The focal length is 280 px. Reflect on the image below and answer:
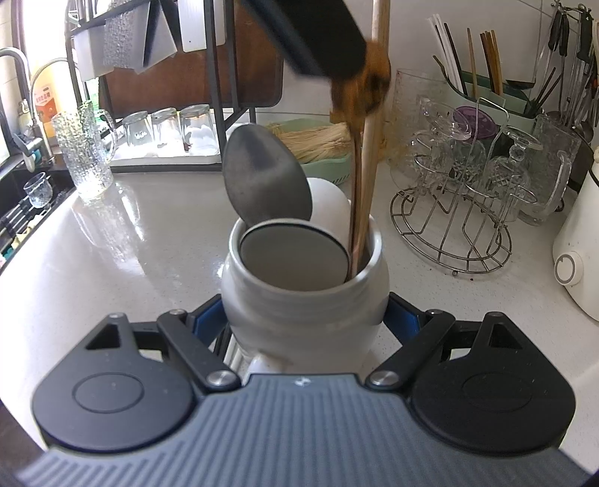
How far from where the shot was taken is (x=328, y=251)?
0.095 meters

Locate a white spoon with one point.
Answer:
(329, 206)

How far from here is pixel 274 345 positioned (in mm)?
93

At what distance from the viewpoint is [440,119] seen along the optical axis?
0.256m

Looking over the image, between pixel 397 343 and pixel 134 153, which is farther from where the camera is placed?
pixel 134 153

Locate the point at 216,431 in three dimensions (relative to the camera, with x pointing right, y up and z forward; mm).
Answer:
(-16, -36, 38)

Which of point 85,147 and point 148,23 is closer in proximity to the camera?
point 148,23

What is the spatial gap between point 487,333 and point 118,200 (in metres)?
0.459

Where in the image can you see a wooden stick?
(374, 124)

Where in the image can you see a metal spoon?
[265, 180]

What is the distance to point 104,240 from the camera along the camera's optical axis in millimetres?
291

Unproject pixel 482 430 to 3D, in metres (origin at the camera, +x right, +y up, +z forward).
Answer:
(0.033, -0.037, 0.033)

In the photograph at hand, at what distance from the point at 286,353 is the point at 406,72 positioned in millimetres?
435

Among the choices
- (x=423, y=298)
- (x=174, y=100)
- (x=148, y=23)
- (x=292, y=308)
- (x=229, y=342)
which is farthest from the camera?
(x=174, y=100)

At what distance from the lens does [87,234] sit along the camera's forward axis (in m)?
0.298

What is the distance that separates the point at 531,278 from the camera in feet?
0.797

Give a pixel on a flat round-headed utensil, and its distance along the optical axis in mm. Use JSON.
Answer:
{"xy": [292, 258], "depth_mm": 95}

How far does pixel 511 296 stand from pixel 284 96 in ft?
1.558

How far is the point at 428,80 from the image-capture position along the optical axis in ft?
1.102

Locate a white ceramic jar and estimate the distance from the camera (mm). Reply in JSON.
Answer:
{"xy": [303, 300], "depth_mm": 86}

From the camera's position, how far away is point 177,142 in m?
0.435

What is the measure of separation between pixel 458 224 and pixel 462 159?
0.270 feet

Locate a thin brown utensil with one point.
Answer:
(355, 194)
